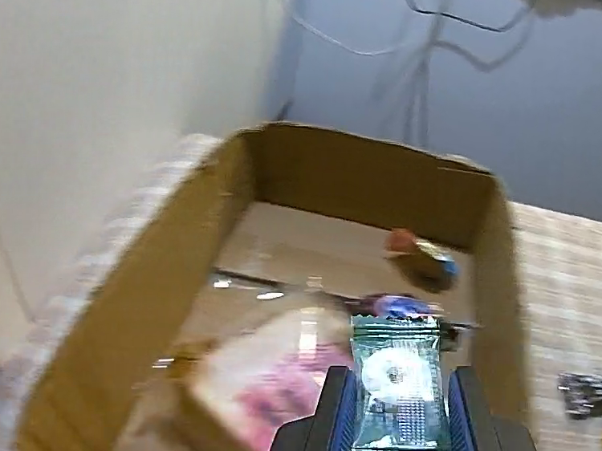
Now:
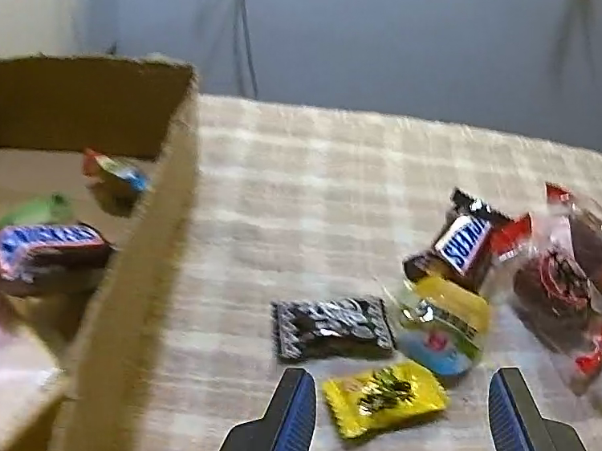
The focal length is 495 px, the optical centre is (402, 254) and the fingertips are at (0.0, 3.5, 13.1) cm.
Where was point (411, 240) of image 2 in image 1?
out of view
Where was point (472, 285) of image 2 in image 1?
out of view
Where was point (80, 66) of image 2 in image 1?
[375, 147]
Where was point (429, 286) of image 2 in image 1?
out of view
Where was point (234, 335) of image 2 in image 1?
[541, 397]
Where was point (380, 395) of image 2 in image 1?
out of view
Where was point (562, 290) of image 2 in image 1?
out of view
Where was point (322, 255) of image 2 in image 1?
[581, 338]
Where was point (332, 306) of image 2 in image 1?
out of view
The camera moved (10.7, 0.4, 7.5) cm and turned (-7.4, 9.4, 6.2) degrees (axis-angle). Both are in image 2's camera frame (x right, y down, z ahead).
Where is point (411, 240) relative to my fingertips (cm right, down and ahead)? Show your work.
Match in image 1: out of view, so can't triangulate
Estimated depth ≈ 26.6 cm
Right of the camera = (x - centre x) · depth / focal length = (411 - 402) · 26.6 / 495 = 0.5 cm
Down from the camera = (y - centre y) · depth / focal length = (240 - 254) · 26.6 / 495 = -0.8 cm
From the fingertips = (right, down, depth) - fingertips = (0.5, -0.8, 26.6) - (0.0, 3.5, 13.1) = (0.5, -4.3, 13.5) cm
Between the fingers? no
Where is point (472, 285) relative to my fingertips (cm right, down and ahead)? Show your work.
Match in image 1: out of view, so can't triangulate
Estimated depth ≈ 23.5 cm
Right of the camera = (x - centre x) · depth / focal length = (472 - 402) · 23.5 / 495 = 3.3 cm
Down from the camera = (y - centre y) · depth / focal length = (285 - 254) · 23.5 / 495 = 1.5 cm
From the fingertips = (right, down, depth) - fingertips = (3.3, 1.5, 23.5) - (0.0, 3.5, 13.1) = (3.3, -2.0, 10.4) cm
Between the fingers? no
